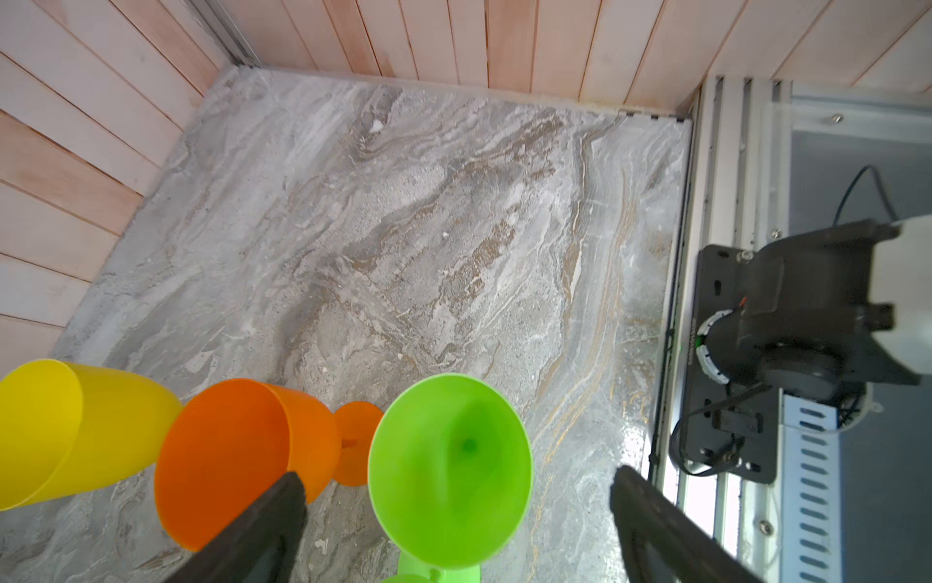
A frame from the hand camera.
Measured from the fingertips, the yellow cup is 254mm away.
